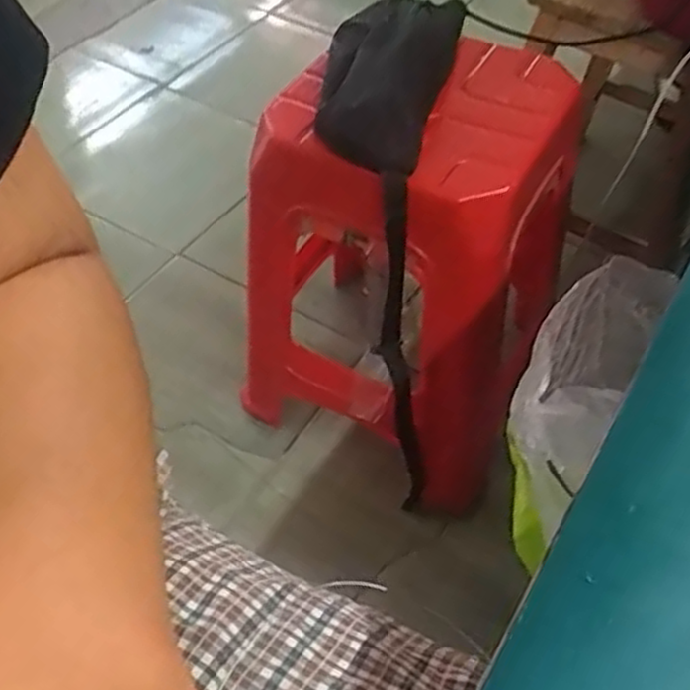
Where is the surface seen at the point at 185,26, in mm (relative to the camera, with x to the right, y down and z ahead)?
(-369, -737, 1711)

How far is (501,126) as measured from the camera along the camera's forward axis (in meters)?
0.766

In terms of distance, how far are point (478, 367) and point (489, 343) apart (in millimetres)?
50

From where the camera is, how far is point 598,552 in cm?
21.7

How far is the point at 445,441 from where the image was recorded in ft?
3.248

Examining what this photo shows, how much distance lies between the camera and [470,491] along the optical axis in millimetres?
1039

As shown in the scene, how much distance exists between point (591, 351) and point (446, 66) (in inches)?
11.67

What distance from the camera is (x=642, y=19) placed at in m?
0.926

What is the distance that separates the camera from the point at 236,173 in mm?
1565

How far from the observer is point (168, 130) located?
1650 mm

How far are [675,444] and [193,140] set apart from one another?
1516 millimetres

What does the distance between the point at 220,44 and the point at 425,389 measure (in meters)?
1.062

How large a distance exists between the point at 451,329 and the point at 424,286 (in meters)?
0.069

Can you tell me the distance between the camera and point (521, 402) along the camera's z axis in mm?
556

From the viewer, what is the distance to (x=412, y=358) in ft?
2.944

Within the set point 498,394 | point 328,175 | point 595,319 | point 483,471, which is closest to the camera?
point 595,319

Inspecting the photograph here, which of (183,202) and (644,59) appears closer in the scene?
(644,59)

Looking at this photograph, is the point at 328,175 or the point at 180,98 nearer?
the point at 328,175

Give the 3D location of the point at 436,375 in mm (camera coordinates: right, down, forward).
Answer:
(111, 37, 897)

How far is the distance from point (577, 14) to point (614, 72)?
1.161 ft

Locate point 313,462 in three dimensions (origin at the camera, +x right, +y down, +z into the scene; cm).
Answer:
(-4.5, 16.9, 106.8)

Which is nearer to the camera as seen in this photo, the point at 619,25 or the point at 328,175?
the point at 328,175

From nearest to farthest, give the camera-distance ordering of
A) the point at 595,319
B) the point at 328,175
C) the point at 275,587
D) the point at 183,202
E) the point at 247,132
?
the point at 275,587
the point at 595,319
the point at 328,175
the point at 247,132
the point at 183,202
